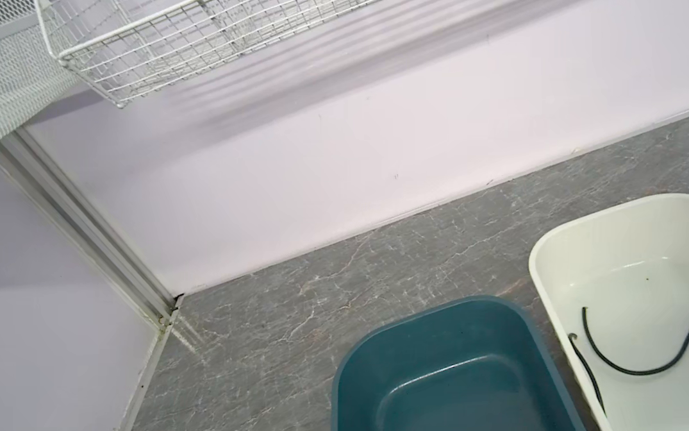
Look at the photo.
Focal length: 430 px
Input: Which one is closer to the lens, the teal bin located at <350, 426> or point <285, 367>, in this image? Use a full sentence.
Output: Comparing how far the teal bin located at <350, 426> and point <285, 367> are from the camera, the nearer is the teal bin located at <350, 426>.
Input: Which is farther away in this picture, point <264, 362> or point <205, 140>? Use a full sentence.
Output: Checking point <264, 362> against point <205, 140>, the farther from the camera turns out to be point <205, 140>.
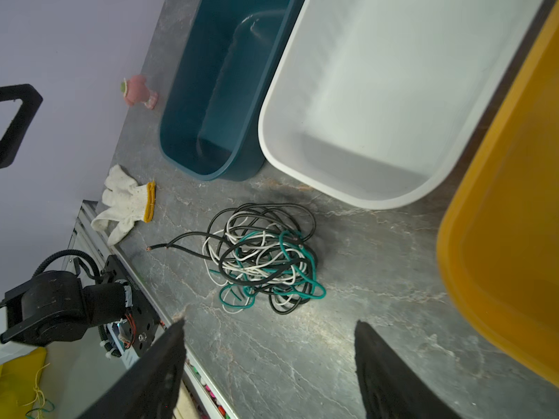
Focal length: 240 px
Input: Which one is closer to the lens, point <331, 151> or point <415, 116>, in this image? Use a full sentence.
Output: Comparing how far point <331, 151> and point <415, 116> are from the camera, the nearer is point <415, 116>.
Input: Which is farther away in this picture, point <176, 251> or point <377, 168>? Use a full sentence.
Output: Checking point <176, 251> against point <377, 168>, the farther from the camera turns out to be point <176, 251>.
